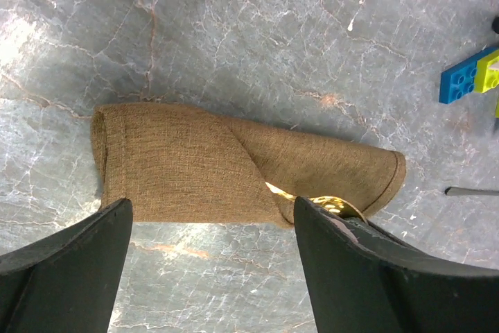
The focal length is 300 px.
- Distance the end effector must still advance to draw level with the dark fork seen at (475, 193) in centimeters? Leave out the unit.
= 15.1
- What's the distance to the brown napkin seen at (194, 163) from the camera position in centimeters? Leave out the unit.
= 18.6
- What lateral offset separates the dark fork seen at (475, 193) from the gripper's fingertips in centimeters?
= right by 36.4
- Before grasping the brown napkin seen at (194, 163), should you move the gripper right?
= no
